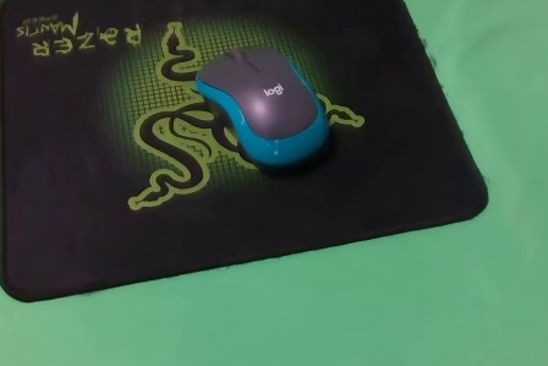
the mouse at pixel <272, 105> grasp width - 0.050m
